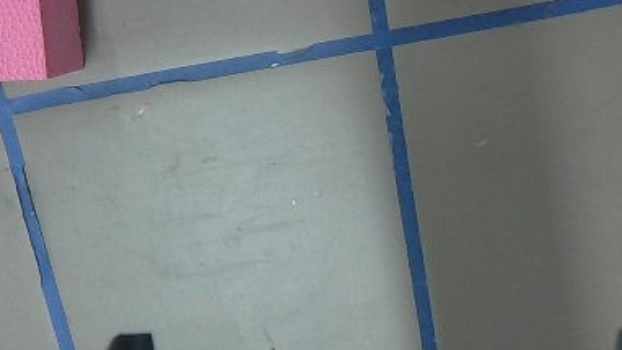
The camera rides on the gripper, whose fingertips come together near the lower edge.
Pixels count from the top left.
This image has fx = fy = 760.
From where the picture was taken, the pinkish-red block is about 0.401 m away.
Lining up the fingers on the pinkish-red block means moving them 0.187 m left and 0.058 m up.
